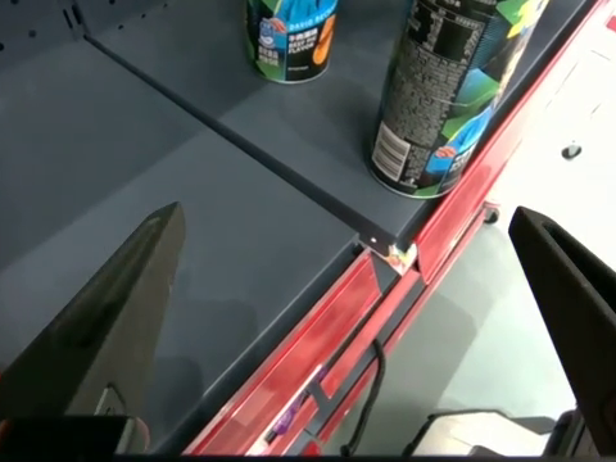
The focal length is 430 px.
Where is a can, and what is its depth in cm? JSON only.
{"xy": [463, 39], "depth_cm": 19.7}
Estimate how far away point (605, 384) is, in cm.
8.7
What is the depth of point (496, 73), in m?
0.212
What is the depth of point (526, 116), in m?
0.370
